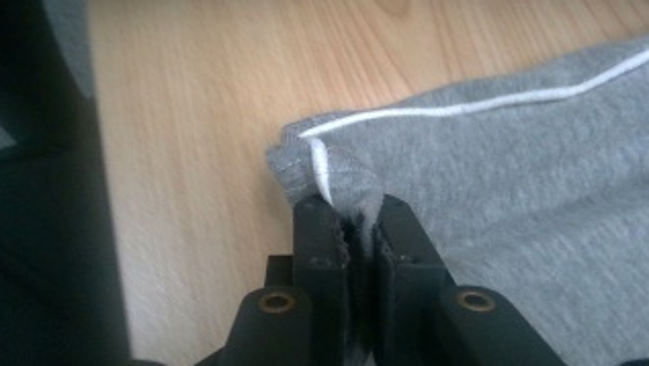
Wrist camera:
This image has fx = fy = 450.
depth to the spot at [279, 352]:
5.9 centimeters
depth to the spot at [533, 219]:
10.8 centimeters
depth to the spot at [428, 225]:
10.6 centimeters
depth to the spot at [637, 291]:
9.7 centimeters
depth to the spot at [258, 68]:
14.3 centimeters
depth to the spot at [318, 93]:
13.9 centimeters
